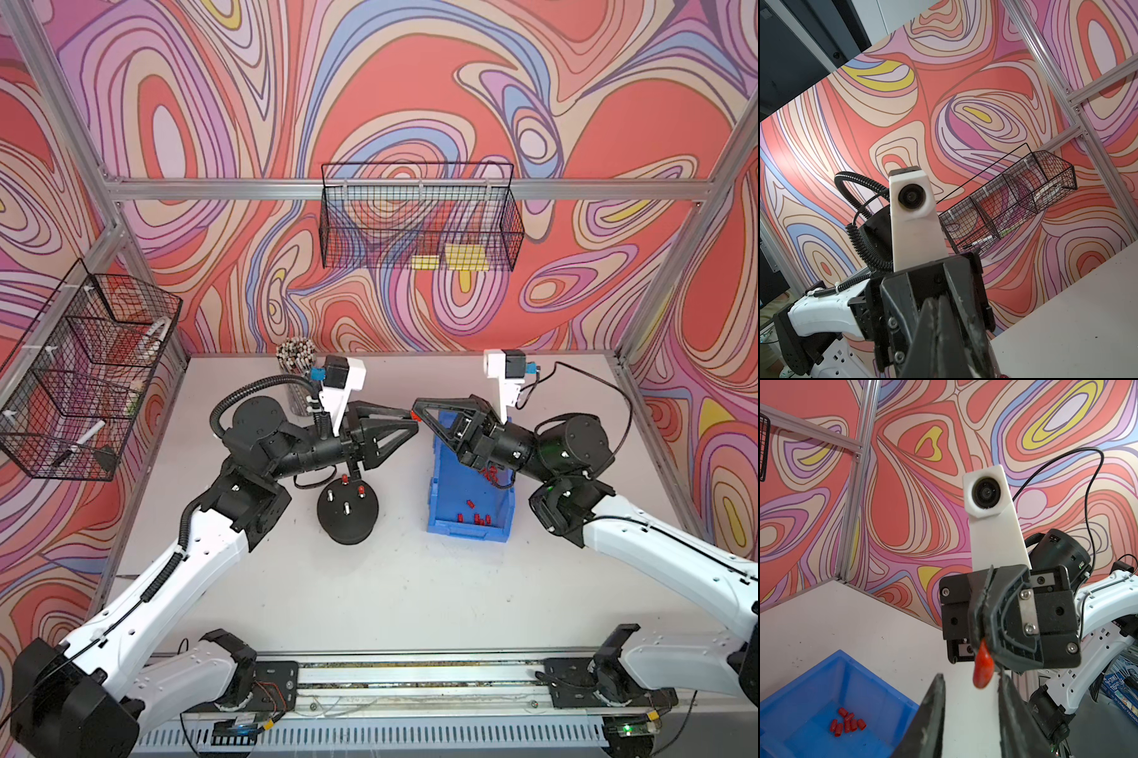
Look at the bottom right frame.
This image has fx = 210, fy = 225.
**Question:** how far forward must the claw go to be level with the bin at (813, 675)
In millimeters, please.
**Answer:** About 181 millimeters

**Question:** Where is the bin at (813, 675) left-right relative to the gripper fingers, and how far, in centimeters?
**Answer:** 27 centimeters to the left

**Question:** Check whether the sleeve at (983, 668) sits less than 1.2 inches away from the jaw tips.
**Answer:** Yes

